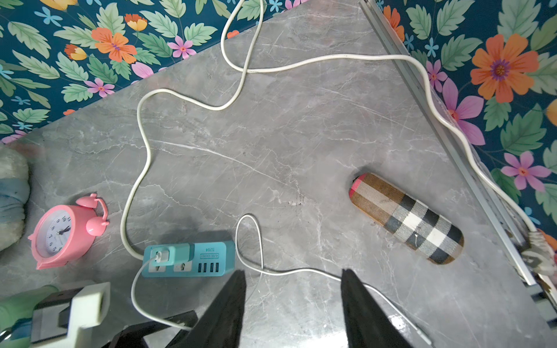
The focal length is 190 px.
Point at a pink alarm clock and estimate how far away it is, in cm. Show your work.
Pixel: (68, 227)
Edges: (60, 205), (78, 258)
Size in the image = sqrt((78 - 60)^2 + (258 - 205)^2) = 56 px
True size ≈ 10.7 cm
Distance = focal length * true size / size in the image = 190 * 10.7 / 56 = 36.3 cm
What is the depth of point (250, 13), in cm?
45.2
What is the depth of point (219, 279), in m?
0.340
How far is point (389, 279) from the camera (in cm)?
29.1
